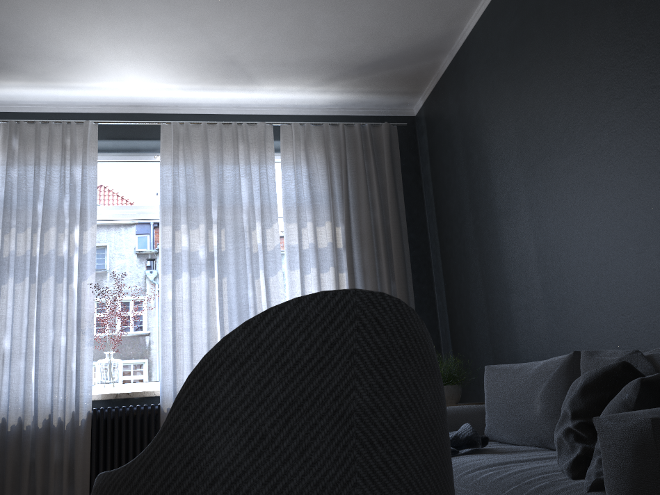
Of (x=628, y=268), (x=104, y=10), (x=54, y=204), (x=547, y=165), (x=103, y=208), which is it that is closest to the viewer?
(x=628, y=268)

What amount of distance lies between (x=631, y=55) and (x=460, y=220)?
6.20 feet

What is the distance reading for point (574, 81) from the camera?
2903 millimetres

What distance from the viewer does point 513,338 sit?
3.56 meters

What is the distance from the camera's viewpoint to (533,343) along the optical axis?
3335 mm

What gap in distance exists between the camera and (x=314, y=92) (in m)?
4.76

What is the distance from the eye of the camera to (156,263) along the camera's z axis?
470 centimetres

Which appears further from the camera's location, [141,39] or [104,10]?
[141,39]

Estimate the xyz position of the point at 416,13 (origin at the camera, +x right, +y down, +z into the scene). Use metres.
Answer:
(0.55, -1.47, 3.89)

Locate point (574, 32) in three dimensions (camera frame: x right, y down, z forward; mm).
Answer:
(1140, -1003, 2894)

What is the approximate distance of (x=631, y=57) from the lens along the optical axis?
251 cm

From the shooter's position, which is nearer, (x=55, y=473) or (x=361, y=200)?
(x=55, y=473)

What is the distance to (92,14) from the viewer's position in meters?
3.66

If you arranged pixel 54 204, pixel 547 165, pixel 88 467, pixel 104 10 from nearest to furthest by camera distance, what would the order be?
pixel 547 165
pixel 104 10
pixel 88 467
pixel 54 204

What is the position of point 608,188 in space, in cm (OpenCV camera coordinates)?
(120, -25, 267)

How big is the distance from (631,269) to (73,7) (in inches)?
129

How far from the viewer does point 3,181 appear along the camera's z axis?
169 inches

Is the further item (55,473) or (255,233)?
(255,233)

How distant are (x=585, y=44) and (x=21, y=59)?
3429 mm

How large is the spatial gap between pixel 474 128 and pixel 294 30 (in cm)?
132

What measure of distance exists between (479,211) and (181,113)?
2.42 meters

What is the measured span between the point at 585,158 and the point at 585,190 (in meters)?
0.14

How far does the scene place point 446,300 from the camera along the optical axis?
4.59 m
